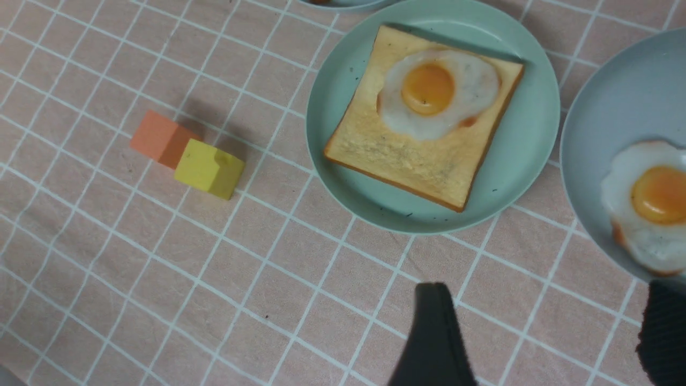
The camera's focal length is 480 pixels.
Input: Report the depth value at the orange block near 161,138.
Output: 39.3 cm, roughly.
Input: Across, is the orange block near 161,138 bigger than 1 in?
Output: yes
